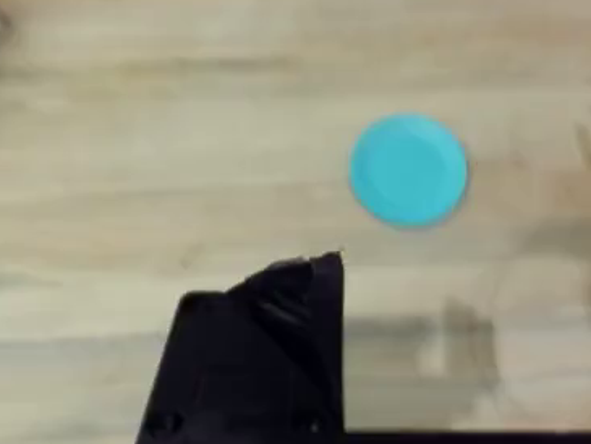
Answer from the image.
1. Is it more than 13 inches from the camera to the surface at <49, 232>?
yes
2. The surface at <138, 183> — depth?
Looks like 59.0 centimeters.
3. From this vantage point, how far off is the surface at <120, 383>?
Estimated at 55.4 centimeters.
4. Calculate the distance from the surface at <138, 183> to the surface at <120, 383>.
Straight line: 18.8 centimeters.
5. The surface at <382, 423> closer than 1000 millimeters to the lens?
yes
